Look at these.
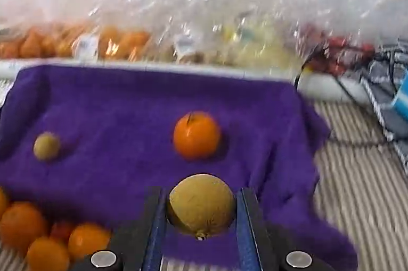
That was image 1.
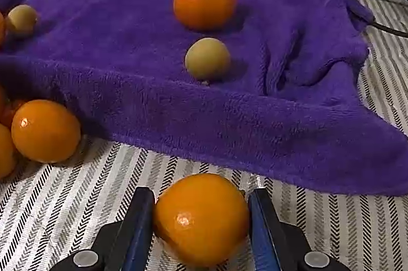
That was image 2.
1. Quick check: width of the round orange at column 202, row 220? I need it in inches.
1.2 inches
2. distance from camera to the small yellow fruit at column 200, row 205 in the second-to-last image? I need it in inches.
4.3 inches
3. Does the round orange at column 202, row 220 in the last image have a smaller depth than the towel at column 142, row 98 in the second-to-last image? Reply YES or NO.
YES
